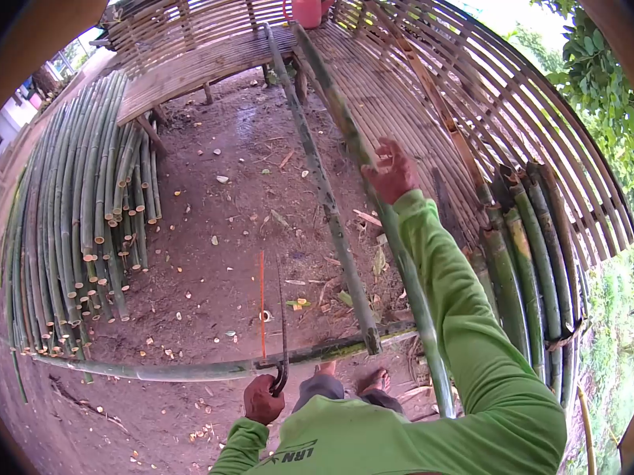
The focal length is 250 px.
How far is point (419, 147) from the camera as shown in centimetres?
90.7

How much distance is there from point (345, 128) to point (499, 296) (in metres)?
0.724

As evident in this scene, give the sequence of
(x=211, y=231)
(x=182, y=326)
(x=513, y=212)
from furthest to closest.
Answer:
1. (x=211, y=231)
2. (x=182, y=326)
3. (x=513, y=212)

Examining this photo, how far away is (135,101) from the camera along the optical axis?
105.1cm

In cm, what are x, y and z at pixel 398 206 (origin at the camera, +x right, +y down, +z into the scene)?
(13.3, -5.1, 38.2)

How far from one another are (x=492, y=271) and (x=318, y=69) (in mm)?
870

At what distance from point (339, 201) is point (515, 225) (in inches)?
40.66

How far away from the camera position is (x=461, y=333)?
0.282 m

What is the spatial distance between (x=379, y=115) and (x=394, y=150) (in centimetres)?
71.9

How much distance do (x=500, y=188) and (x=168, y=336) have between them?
1.672 m

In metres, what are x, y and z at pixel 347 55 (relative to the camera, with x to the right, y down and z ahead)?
(0.169, -1.062, 1.122)

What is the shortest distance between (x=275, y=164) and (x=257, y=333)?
3.413 ft

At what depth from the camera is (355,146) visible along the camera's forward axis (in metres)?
0.655

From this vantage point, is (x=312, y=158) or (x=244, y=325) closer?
(x=312, y=158)

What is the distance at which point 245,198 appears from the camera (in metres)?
1.453

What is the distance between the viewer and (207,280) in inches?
50.24

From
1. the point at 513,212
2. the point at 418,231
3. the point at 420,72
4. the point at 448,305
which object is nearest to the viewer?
the point at 448,305

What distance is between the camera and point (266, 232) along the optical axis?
4.540 ft

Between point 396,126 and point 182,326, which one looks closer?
point 396,126

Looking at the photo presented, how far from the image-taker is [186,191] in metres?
1.450

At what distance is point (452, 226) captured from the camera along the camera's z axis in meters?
0.788

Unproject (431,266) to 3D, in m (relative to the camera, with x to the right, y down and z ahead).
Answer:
(0.174, 0.044, 0.343)

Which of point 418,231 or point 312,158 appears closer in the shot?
point 418,231
